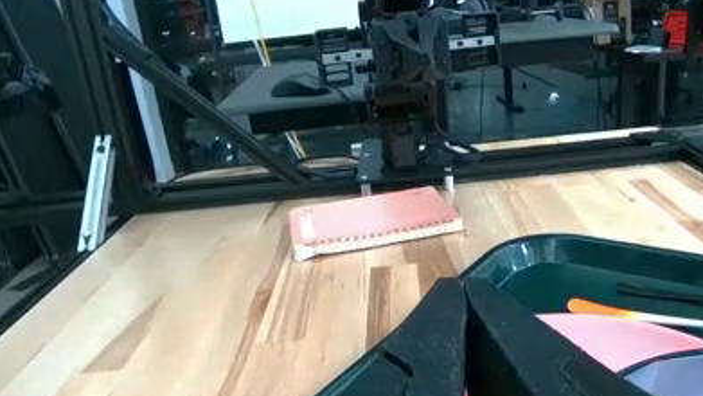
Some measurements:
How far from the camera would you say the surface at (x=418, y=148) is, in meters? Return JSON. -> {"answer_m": 0.760}
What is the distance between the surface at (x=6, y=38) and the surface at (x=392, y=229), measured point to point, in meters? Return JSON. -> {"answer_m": 2.803}
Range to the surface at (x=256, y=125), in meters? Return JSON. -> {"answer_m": 1.123}
